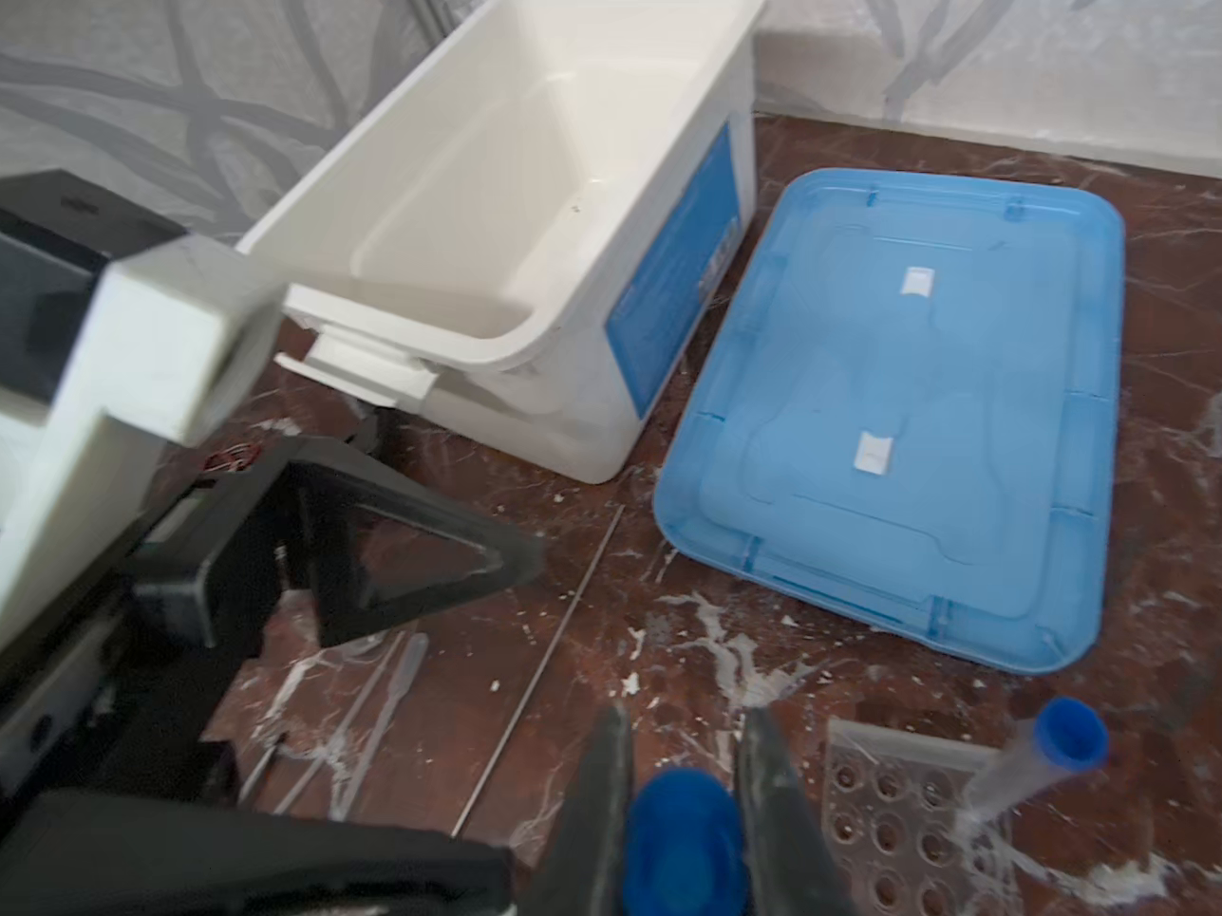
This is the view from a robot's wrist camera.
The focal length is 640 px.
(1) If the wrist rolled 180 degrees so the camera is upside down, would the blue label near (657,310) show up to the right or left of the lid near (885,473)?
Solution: right
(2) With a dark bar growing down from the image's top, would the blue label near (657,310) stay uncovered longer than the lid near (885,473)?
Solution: no
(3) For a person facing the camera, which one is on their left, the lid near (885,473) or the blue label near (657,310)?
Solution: the lid
